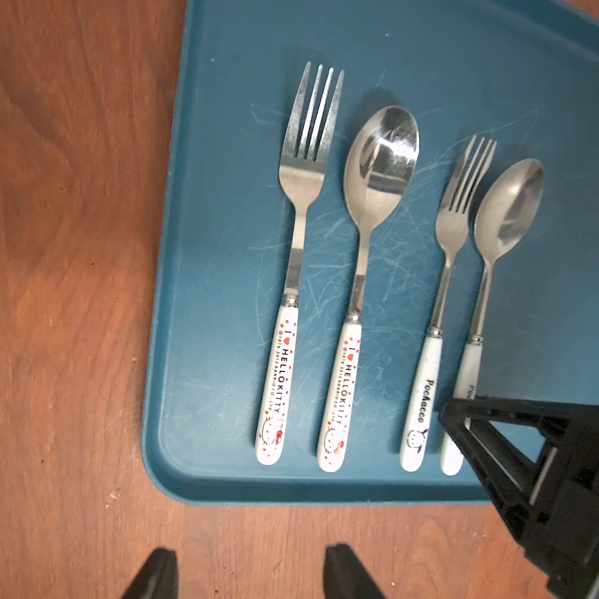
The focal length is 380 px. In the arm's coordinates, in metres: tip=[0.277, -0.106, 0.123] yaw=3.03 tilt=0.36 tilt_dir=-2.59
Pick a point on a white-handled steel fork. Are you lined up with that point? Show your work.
White-handled steel fork: at (308, 135)
Spot straight below the gripper: (199, 389)
Gap right in the image ≈ 0.057 m
Gap up in the image ≈ 0.115 m
Image right, in the arm's axes = (cos(yaw), sin(yaw)) = (cos(3.03), sin(3.03)) = (-0.994, 0.111)
Image up, in the arm's axes = (-sin(yaw), cos(yaw)) = (-0.111, -0.994)
Move = gap right × image right + gap up × image up = 0.057 × (-0.994, 0.111) + 0.115 × (-0.111, -0.994) = (-0.069, -0.108) m
New position = tip + move = (0.277, -0.106) + (-0.069, -0.108) = (0.208, -0.214) m
Length of the move = √((-0.069)² + (-0.108)²) = 0.128 m
Lined up (within 0.02 m)? 0.128 ≥ 0.02, so no
